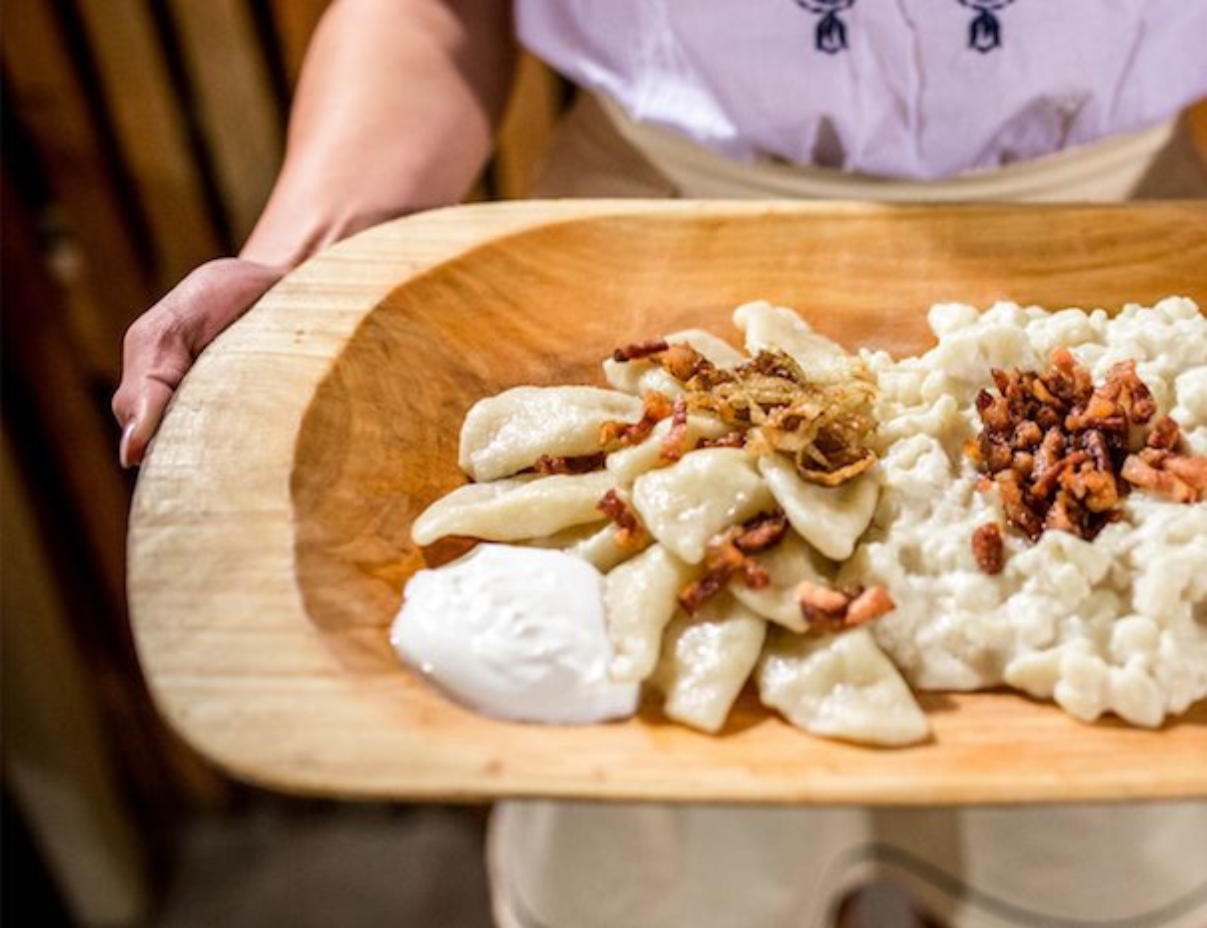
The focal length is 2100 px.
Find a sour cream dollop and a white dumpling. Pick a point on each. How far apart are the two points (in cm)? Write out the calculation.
Sour cream dollop: at (515, 635), depth: about 68.8 cm
White dumpling: at (513, 507), depth: about 73.8 cm
Difference across the image: about 4.1 cm
Depth difference = 73.8 - 68.8 = 5.0 cm
Straight-line distance = sqrt(difference across the image^2 + depth difference^2) = sqrt(4.1^2 + 5.0^2) = 6.5 cm
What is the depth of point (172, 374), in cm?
74.3
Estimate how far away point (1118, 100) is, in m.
0.83
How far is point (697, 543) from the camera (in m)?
0.72
